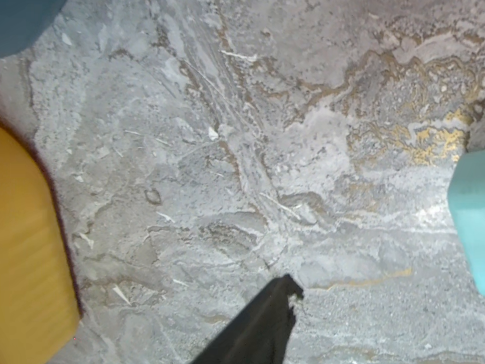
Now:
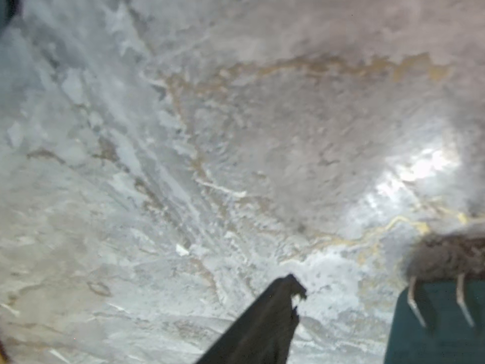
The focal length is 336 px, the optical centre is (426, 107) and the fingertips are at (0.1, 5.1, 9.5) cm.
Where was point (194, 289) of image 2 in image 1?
[222, 178]
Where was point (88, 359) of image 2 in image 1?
[142, 293]
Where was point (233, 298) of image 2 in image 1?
[252, 182]
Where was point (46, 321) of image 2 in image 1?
[113, 249]
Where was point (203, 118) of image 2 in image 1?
out of view
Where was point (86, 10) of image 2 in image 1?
out of view
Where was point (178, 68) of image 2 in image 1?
out of view
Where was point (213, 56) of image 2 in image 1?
out of view
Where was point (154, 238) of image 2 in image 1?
[192, 124]
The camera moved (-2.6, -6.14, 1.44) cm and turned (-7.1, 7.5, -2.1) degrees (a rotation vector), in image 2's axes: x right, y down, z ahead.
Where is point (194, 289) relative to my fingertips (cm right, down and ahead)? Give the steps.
In image 1: (222, 178)
Lens distortion: small
Corrected for the turn = (222, 178) rotated by (7.1, -7.5, 2.1) degrees = (159, 131)
Shift in y = 131 − 289 = -158 px
Pixels from centre = 131 − 107 = 24 px
Depth = (focal length × move down − pixels from centre × move ahead) / shift = (336 × (-6.14) − 24 × 1.44) / (-158) = (-2063.04 − 34.56) / (-158) = -2097.6 / (-158) = 13.3 cm
Right of the camera ≈ -9.2 cm
Down from the camera ≈ 6.8 cm
Offset = (right, down, depth) − fingertips = (-9.2, 6.8, 13.3) − (0.1, 5.1, 9.5) = (-9.3, 1.7, 3.8) cm
Would closing now pinch that exact spot? no
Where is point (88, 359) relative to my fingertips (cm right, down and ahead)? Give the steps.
In image 1: (142, 293)
Lens distortion: small
Corrected for the turn = (142, 293) rotated by (7.1, -7.5, 2.1) degrees = (72, 250)
Shift in y = 250 − 359 = -109 px
Pixels from centre = 250 − 107 = 143 px
Depth = (focal length × move down − pixels from centre × move ahead) / shift = (336 × (-6.14) − 143 × 1.44) / (-109) = (-2063.04 − 205.92) / (-109) = -2268.96 / (-109) = 20.8 cm
Right of the camera ≈ -21.0 cm
Down from the camera ≈ 14.6 cm
Offset = (right, down, depth) − fingertips = (-21.0, 14.6, 20.8) − (0.1, 5.1, 9.5) = (-21.1, 9.5, 11.3) cm
Would closing now pinch that exact spot? no
